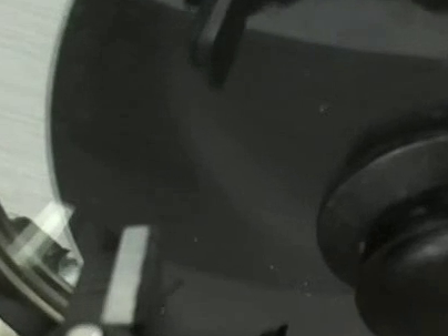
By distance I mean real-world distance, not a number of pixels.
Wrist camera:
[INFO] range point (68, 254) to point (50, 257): 0.5 cm
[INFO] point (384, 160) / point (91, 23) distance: 8.2 cm
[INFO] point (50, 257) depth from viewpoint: 25.1 cm
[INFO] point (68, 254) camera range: 25.2 cm
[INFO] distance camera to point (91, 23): 20.7 cm
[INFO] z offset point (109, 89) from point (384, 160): 3.7 cm
